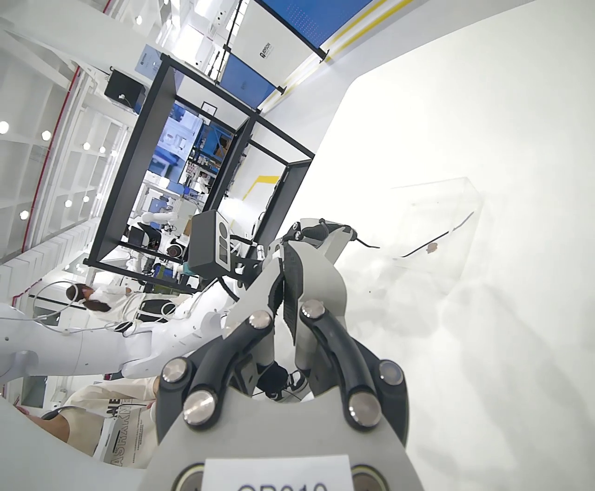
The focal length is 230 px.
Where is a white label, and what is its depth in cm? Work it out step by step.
Position in the image: (304, 473)
Edge pixels: (204, 473), (350, 473)
Span in the image = 350 - 204 = 146 px
Real span ~ 3.2 cm
Distance = focal length * real span / span in the image = 230 * 3.2 / 146 = 5.0 cm
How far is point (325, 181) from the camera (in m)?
0.52
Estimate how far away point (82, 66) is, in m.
2.85
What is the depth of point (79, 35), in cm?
259.0
